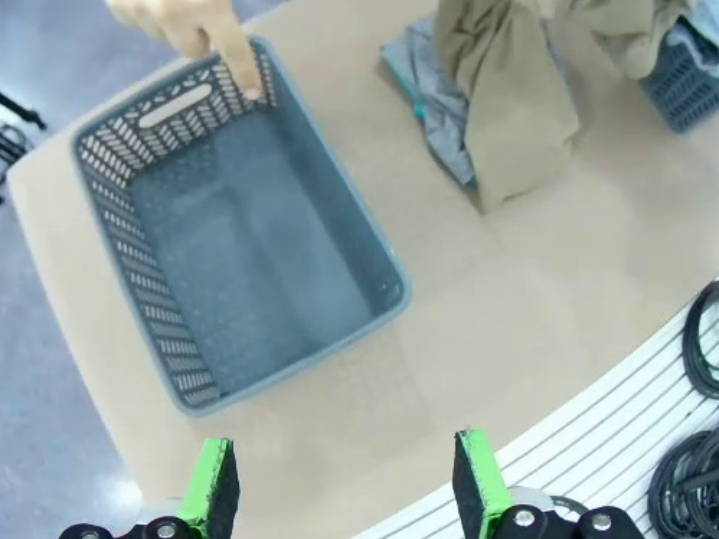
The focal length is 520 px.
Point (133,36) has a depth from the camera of 157.5 cm.
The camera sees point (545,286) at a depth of 56.2 cm.
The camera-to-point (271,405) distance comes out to 53.6 cm.
